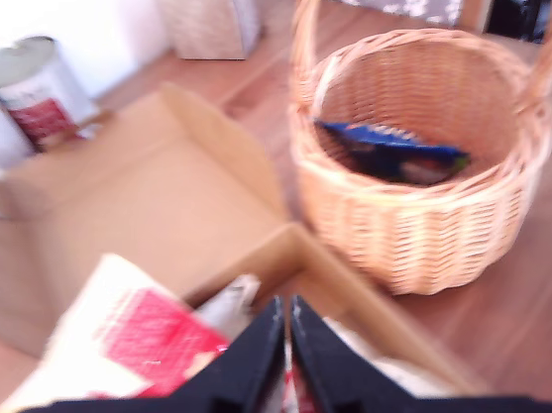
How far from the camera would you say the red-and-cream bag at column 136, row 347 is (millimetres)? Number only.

265

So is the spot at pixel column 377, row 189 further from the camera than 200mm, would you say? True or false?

true

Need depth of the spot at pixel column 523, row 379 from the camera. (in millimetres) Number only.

311

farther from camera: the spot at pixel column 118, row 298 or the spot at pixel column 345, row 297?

spot at pixel column 345, row 297

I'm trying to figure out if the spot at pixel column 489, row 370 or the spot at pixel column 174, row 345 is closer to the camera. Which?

spot at pixel column 174, row 345

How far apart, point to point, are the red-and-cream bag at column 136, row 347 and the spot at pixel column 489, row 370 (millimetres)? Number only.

242

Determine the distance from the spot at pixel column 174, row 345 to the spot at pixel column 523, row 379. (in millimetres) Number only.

238

